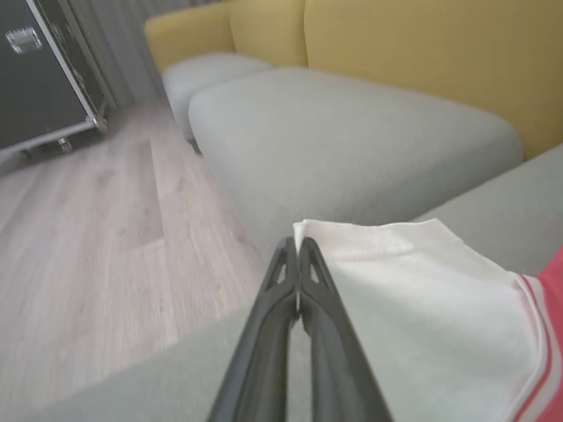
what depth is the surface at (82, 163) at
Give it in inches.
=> 71.9 in.
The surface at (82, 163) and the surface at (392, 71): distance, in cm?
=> 184.6 cm.
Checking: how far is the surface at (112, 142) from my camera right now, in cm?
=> 205.0 cm.
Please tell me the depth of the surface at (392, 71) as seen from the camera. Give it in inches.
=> 35.2 in.
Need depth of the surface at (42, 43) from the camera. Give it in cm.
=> 170.1 cm.
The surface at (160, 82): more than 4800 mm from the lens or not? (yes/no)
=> No.
